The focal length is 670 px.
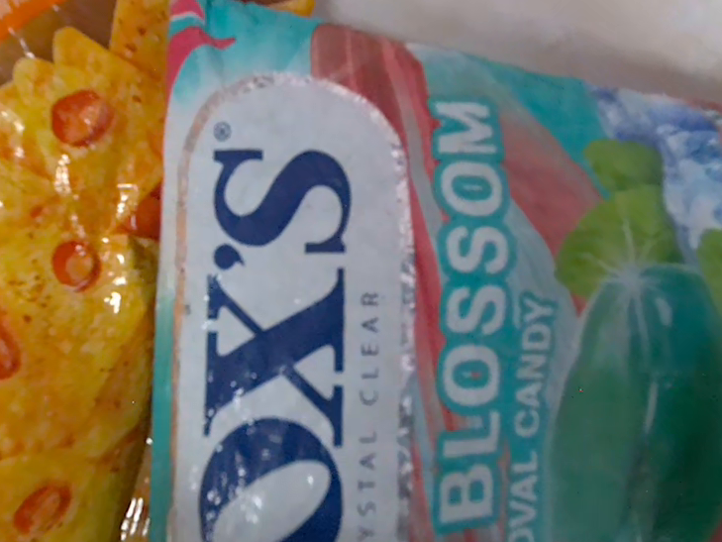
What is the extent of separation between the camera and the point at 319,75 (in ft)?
0.298

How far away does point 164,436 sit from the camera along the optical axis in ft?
0.277

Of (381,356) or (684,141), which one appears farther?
(684,141)

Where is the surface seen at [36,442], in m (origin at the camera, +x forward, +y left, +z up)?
(0.099, 0.050, -0.024)

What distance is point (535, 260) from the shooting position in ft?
0.326

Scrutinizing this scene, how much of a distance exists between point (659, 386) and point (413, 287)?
44mm

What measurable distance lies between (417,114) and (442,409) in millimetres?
39

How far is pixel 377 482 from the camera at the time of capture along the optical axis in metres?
0.088

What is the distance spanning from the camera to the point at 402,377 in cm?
9.0

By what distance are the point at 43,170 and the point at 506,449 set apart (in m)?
0.079

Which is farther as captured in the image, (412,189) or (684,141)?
(684,141)

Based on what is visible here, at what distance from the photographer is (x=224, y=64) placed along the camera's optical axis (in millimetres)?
89

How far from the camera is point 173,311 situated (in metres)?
0.085

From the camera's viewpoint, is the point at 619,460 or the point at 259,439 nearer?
the point at 259,439

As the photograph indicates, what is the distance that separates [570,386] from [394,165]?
4.0cm

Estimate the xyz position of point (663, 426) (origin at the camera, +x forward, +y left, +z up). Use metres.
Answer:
(0.107, -0.045, -0.022)

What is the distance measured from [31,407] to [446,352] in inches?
2.47

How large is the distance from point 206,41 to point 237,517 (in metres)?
0.059

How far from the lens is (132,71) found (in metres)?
0.105

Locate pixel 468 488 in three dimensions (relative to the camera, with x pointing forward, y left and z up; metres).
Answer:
(0.095, -0.014, -0.028)

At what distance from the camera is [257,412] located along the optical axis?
0.276 ft
